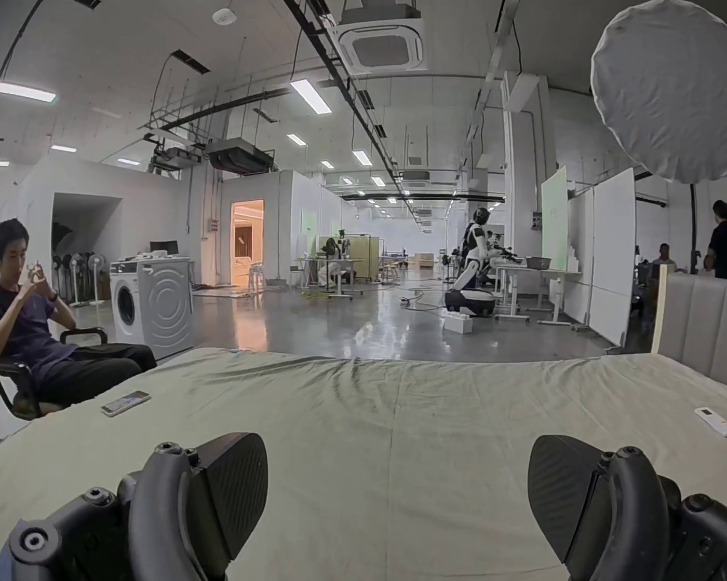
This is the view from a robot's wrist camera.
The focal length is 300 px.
What is the Euclidean distance between pixel (583,122) and pixel (619,245), in feet? Tell me briefly.
=> 18 feet
hey which is further back, pixel (619,245) or pixel (583,122)
Tell me briefly.
=> Pixel (583,122) is further away.
what is distance of pixel (473,266) to the camera
In feet, please. Tell me briefly.
=> 13 feet, roughly.
